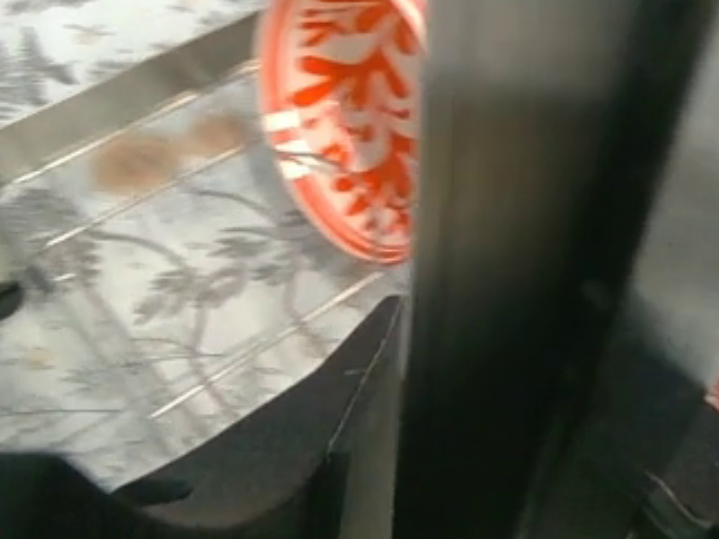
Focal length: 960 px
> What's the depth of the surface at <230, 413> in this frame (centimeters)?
39.0 cm.
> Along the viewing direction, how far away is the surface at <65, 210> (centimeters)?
44.4 cm.
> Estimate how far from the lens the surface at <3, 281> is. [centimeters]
40.9 cm.
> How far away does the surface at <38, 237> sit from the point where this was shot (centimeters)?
43.6 cm.
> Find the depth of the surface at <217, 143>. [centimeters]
46.4 cm.
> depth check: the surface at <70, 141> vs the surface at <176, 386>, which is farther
The surface at <70, 141>.
